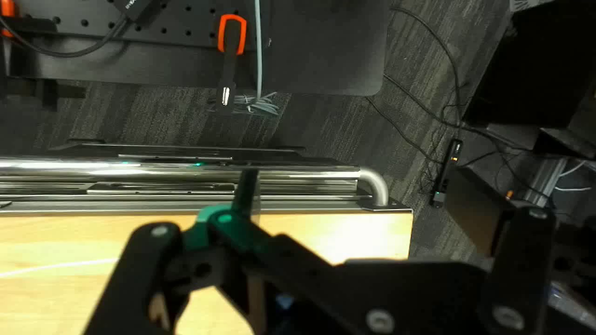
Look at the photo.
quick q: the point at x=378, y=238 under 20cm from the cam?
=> no
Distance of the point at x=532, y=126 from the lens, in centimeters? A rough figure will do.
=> 112cm
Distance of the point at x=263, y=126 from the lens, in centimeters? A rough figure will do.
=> 125cm
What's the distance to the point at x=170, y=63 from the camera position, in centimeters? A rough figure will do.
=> 40cm
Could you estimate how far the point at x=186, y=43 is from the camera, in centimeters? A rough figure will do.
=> 39cm
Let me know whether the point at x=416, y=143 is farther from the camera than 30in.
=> yes
